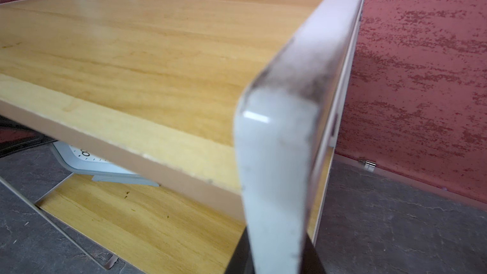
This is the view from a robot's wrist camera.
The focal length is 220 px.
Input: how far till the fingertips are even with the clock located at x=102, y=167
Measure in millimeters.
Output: 135
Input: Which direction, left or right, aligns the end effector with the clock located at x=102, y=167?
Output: left
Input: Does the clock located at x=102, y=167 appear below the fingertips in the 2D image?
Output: no
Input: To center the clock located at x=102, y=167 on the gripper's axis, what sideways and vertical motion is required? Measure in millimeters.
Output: 201 to the left, then 77 down
